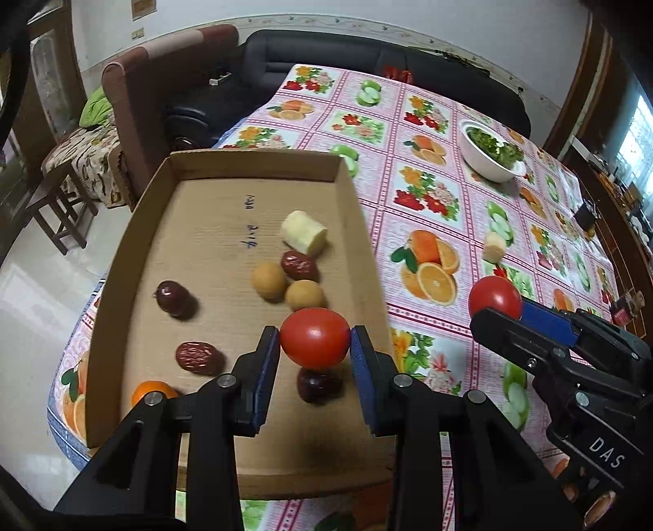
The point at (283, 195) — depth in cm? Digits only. 26.3
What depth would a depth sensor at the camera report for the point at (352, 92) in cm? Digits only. 40.8
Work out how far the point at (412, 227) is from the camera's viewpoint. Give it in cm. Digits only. 26.5
